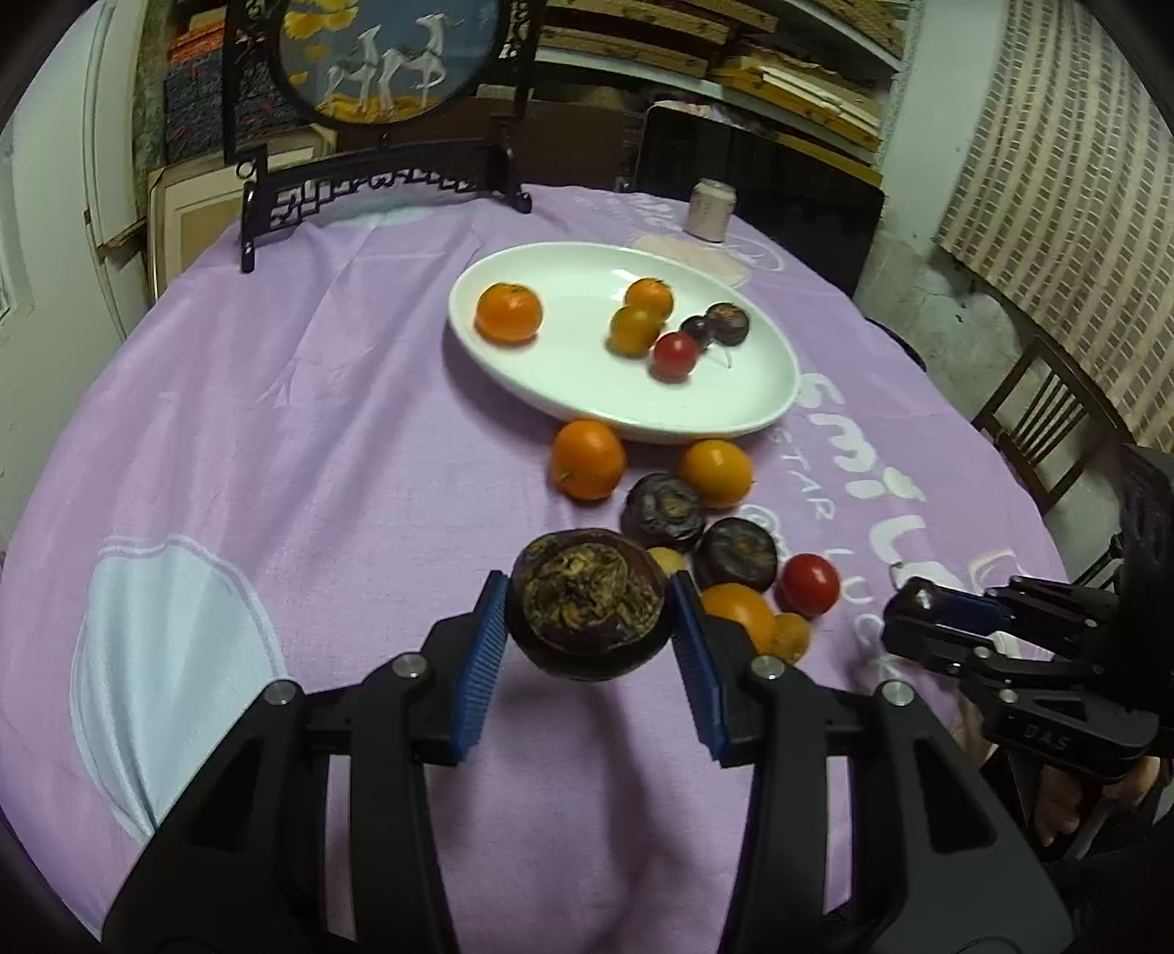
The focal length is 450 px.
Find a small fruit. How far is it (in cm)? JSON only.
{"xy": [588, 459], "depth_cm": 20.9}
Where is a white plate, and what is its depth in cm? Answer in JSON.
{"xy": [564, 372], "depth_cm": 28.7}
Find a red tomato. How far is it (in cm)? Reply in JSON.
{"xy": [808, 581], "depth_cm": 18.9}
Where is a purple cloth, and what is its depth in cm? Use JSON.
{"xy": [295, 419], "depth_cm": 22.1}
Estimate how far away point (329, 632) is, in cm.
14.8
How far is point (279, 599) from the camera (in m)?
0.15
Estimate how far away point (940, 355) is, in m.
1.22
